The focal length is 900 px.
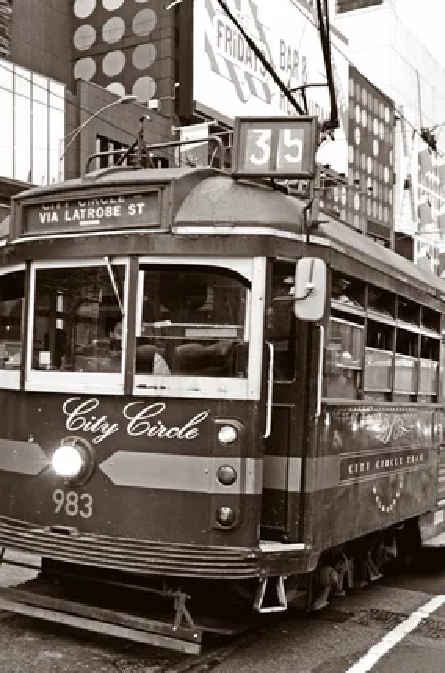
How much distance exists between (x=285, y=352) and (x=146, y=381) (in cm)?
96

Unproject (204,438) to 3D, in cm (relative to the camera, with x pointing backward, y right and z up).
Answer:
(-548, -11, -62)

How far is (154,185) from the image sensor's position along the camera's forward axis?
5740 millimetres

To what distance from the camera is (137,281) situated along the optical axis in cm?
570

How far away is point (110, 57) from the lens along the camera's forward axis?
1636 inches

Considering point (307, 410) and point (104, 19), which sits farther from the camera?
point (104, 19)

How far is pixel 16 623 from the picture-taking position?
20.9 feet

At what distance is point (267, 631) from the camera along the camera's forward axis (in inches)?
256

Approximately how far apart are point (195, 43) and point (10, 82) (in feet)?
30.2

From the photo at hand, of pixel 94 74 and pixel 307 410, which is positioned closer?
pixel 307 410

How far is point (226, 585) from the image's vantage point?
19.6 feet

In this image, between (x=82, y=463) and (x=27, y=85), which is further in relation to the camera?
(x=27, y=85)

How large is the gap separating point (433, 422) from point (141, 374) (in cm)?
409

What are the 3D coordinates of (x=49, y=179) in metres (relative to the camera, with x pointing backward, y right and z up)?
(-34.35, -6.54, 5.92)

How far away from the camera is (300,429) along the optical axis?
586 cm

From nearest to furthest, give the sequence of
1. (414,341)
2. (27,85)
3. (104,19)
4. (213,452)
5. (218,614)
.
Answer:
(213,452)
(218,614)
(414,341)
(27,85)
(104,19)

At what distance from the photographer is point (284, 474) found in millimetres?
5849

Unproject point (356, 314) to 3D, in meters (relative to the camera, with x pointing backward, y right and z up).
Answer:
(-6.63, 0.99, 0.16)

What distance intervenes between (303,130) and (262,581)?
295 centimetres

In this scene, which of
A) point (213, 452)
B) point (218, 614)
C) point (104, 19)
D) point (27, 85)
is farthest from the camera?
point (104, 19)

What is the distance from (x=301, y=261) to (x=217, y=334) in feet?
2.30

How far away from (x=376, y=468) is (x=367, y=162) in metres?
70.8

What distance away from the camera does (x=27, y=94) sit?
112 ft
